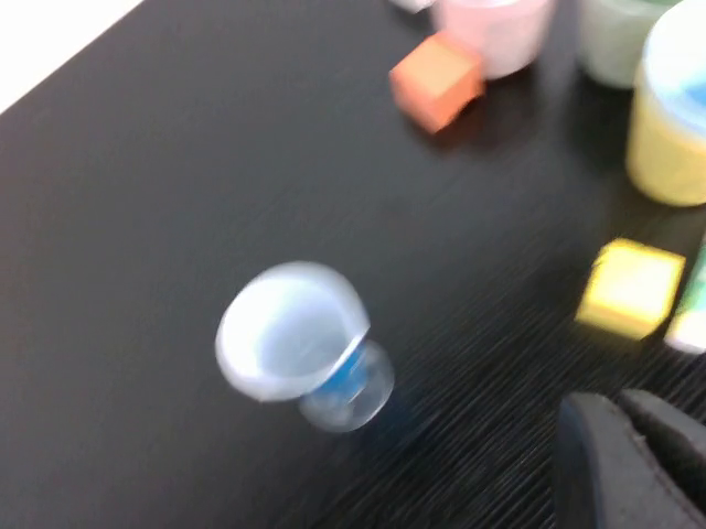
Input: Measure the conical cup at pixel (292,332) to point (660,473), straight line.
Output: Roughly 0.222 meters.
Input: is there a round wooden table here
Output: no
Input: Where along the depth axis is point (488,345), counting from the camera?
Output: 0.387 meters from the camera.
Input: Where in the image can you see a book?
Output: I can't tell, because I don't see any book.
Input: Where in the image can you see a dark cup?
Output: This image doesn't seem to have a dark cup in it.
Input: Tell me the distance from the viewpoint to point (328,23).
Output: Estimated at 0.499 meters.
